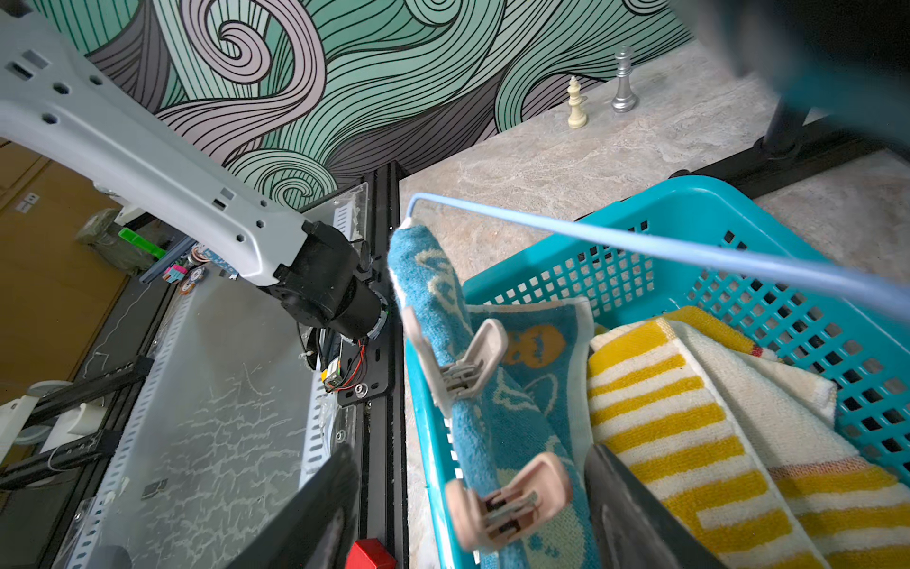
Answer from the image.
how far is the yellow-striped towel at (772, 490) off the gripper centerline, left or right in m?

0.148 to the right

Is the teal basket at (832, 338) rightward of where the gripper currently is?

yes

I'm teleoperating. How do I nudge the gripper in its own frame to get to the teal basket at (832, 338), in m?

0.209 to the right, 0.020 down and 0.088 forward

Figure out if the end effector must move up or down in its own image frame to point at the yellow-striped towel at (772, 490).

down

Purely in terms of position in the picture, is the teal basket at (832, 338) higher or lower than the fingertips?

higher

